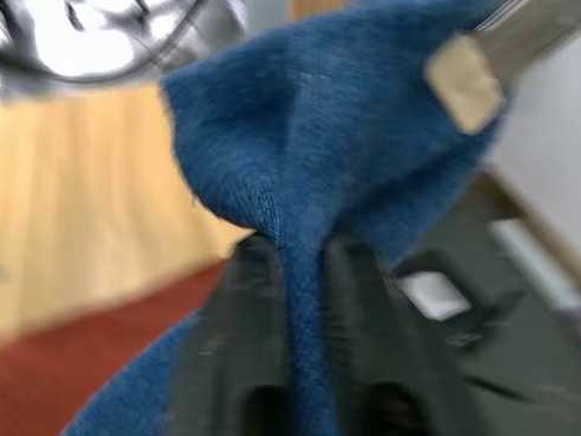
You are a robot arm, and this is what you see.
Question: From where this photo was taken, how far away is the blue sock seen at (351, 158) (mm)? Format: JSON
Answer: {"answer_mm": 94}

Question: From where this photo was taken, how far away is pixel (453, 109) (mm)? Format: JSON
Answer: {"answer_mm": 110}

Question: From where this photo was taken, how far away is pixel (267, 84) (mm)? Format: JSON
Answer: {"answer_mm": 96}

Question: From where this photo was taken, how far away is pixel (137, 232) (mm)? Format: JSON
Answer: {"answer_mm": 344}

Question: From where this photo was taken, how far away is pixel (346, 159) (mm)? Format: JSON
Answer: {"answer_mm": 92}

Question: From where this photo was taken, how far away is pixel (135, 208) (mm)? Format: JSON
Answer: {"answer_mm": 360}

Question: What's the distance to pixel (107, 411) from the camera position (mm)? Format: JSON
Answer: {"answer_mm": 89}

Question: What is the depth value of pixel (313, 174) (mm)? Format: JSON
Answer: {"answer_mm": 89}

